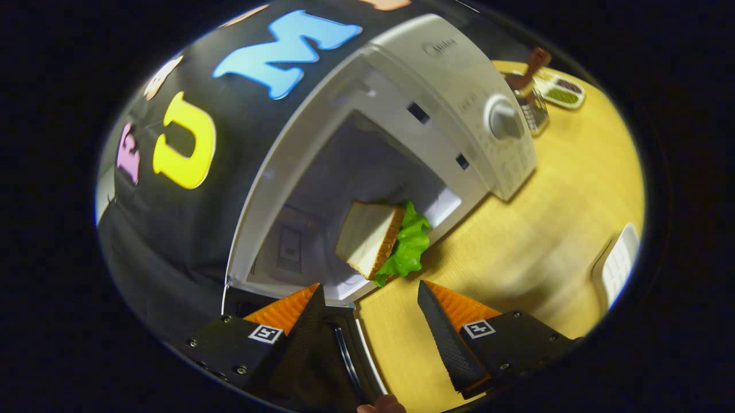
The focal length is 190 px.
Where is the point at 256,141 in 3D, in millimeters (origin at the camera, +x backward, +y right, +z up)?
(-372, -281, 195)

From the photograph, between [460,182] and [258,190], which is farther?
[460,182]

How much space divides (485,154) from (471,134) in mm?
29

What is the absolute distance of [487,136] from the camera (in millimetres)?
114

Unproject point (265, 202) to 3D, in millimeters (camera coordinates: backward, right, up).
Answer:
(-133, -83, 7)

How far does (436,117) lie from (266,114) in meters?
0.415

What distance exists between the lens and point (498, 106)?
9.3 centimetres

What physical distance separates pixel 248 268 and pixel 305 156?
0.167m

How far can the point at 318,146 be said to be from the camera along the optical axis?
0.391ft

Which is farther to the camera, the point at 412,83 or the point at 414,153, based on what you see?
the point at 414,153

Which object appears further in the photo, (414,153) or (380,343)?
(380,343)

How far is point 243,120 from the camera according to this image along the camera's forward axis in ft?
1.080

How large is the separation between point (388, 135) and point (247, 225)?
15.1 centimetres

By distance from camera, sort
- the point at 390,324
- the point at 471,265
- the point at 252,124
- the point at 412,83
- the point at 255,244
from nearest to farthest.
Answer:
the point at 412,83
the point at 255,244
the point at 471,265
the point at 390,324
the point at 252,124

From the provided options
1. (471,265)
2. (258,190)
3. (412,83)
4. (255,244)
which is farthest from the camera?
(471,265)

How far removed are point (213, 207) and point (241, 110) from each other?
344 millimetres

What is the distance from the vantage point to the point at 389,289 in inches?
11.47

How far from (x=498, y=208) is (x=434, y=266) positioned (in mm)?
132

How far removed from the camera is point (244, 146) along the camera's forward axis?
0.368 meters

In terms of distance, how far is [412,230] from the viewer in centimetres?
21.3

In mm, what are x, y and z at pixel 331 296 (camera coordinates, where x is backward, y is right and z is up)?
(-285, -65, -170)

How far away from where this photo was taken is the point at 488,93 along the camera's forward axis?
0.088 meters

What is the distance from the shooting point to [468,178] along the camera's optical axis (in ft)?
0.596
